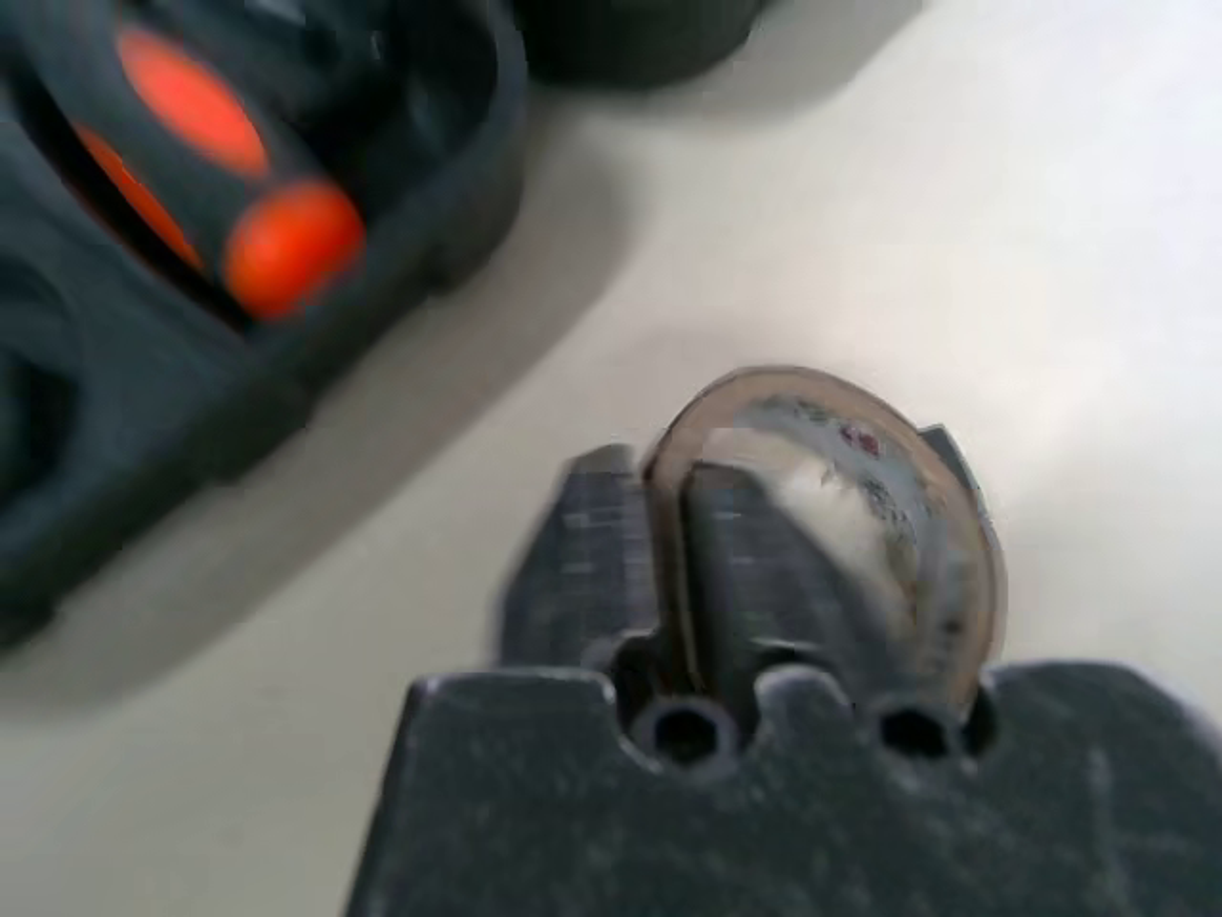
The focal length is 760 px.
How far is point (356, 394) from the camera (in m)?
0.119
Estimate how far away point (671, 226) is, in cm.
12.9
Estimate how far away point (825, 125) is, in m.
0.136
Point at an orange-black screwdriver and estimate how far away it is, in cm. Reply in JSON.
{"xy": [214, 172], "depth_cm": 10.8}
